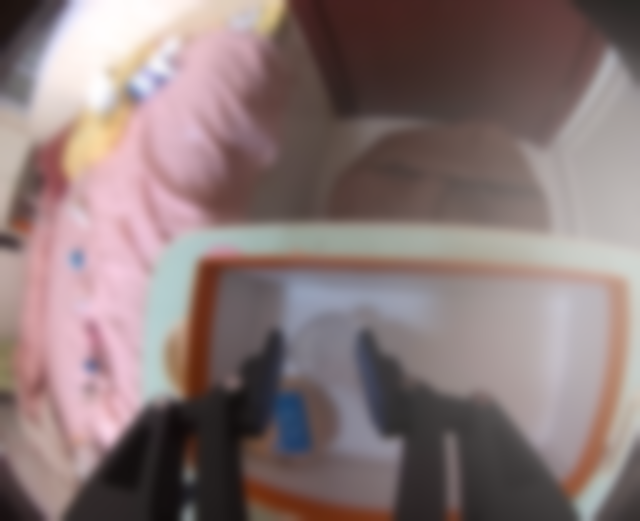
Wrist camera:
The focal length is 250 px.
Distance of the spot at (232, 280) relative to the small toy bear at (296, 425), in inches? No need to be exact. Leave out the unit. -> 4
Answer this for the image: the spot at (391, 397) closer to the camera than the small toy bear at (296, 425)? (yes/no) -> Yes
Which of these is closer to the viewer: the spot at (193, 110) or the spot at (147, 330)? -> spot at (147, 330)
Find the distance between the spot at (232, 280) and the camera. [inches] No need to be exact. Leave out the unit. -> 5
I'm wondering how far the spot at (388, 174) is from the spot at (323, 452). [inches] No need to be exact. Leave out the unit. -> 19
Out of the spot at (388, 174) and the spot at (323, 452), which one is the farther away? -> spot at (388, 174)
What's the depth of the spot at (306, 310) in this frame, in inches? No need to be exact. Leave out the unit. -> 6
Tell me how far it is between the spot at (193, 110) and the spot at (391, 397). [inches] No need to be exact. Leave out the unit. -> 17
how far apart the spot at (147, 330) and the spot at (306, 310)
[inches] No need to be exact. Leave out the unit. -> 7
